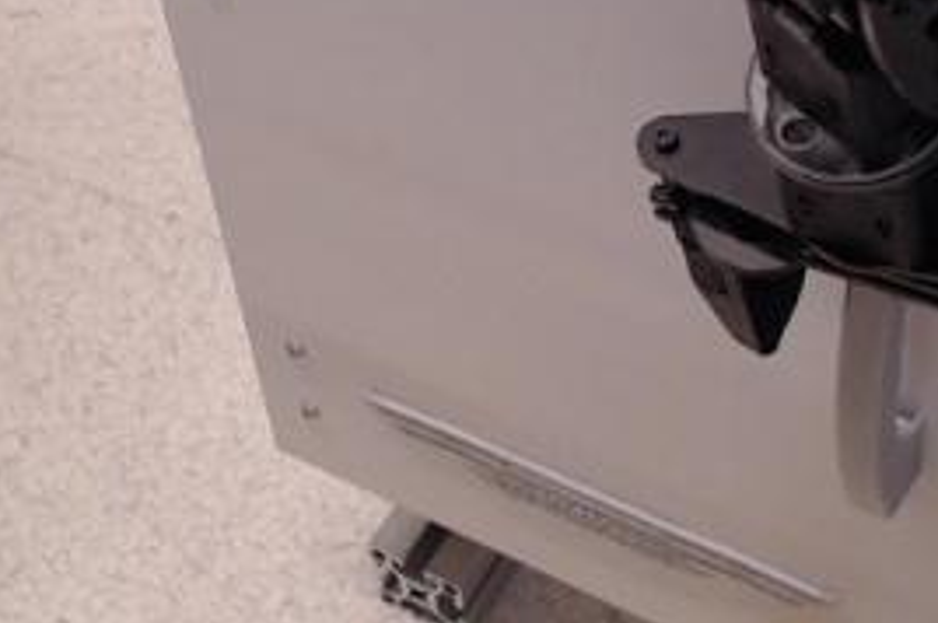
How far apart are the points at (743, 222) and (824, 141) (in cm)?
6.9
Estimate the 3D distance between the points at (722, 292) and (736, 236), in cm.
2.0
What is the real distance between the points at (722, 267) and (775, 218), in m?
0.027
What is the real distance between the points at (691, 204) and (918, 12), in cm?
12.4
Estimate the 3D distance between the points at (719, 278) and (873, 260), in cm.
4.7
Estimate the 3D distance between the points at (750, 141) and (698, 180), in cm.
1.4
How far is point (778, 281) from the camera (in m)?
0.481
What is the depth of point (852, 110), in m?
0.364
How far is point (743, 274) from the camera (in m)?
0.453
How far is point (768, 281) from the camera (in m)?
0.473
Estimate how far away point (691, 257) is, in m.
0.453
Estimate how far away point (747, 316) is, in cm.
47.1
